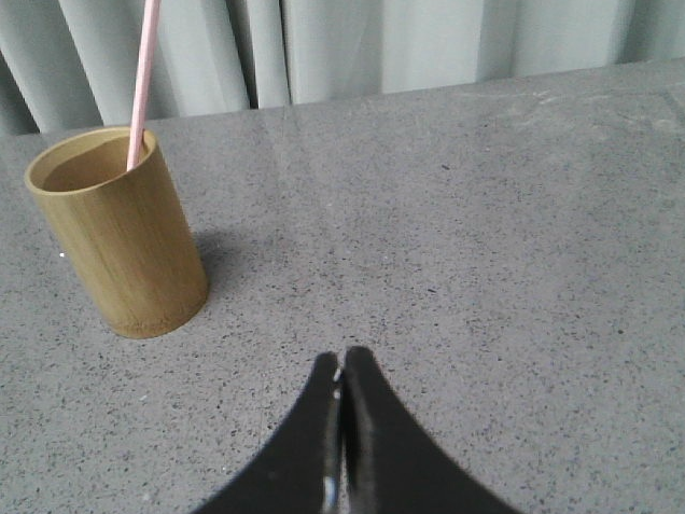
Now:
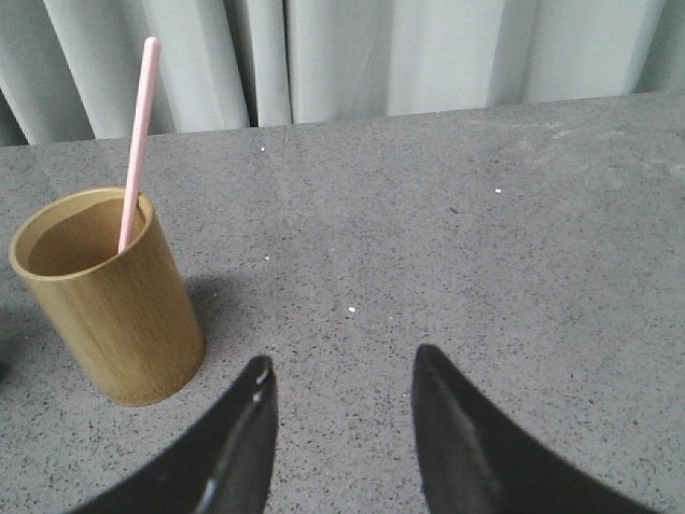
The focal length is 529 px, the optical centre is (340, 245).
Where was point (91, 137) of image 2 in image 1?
[99, 123]
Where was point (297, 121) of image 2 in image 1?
[296, 102]
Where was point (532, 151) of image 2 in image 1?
[520, 115]
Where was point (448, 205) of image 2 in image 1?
[440, 163]
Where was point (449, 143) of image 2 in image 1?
[441, 113]
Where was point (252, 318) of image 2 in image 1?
[253, 263]
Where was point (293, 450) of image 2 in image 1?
[293, 368]
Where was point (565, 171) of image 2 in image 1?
[552, 130]
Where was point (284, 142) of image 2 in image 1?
[283, 120]
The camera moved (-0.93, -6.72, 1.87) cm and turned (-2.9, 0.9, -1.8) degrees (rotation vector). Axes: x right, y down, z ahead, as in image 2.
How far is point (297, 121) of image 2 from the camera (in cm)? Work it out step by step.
In image 1: (296, 102)
Lens distortion: small
With the camera's turn undone = (296, 102) rotated by (2.9, -0.9, 1.8) degrees = (292, 71)
Parallax in y = 71 - 121 = -50 px
Pixels from centre = 71 - 245 = -174 px
Depth = (focal length × move down - pixels from centre × move ahead) / parallax = (529 × (-6.72) - (-174) × 1.87) / (-50) = (-3554.88 - (-325.38)) / (-50) = -3229.5 / (-50) = 64.6 cm
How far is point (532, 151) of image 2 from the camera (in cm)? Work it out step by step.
In image 1: (520, 115)
Lens distortion: small
With the camera's turn undone = (520, 115) rotated by (2.9, -0.9, 1.8) degrees = (518, 93)
Parallax in y = 93 - 151 = -58 px
Pixels from centre = 93 - 245 = -152 px
Depth = (focal length × move down - pixels from centre × move ahead) / parallax = (529 × (-6.72) - (-152) × 1.87) / (-58) = (-3554.88 - (-284.24)) / (-58) = -3270.64 / (-58) = 56.4 cm
